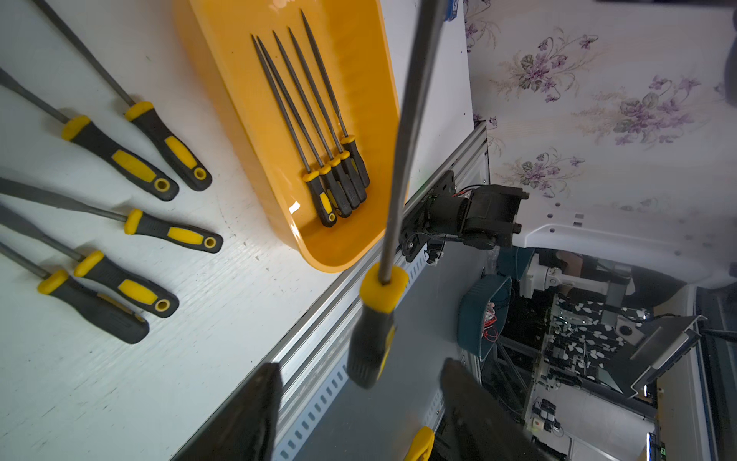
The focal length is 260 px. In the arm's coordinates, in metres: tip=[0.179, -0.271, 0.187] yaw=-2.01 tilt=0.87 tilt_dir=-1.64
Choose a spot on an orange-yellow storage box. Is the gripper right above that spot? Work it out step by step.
Orange-yellow storage box: at (239, 103)
Where the gripper would land: (350, 363)
Error right in the picture ≈ 0.011 m (measured parallel to the ground, though from here the point appears left of the landing spot)
Error up in the picture ≈ 0.108 m
Picture right, in the arm's axes = (cos(yaw), sin(yaw)) = (cos(-2.01), sin(-2.01)) = (-0.425, -0.905)
Picture up, in the arm's axes = (-sin(yaw), cos(yaw)) = (0.905, -0.425)
Move = error right * picture right + error up * picture up = 0.011 * (-0.425, -0.905) + 0.108 * (0.905, -0.425) = (0.093, -0.056) m
Target = tip + move = (0.179, -0.271) + (0.093, -0.056) = (0.272, -0.327) m
Length of the move = sqrt(0.093^2 + (-0.056)^2) = 0.109 m
Lined up (within 0.02 m)? 0.109 >= 0.02, so no
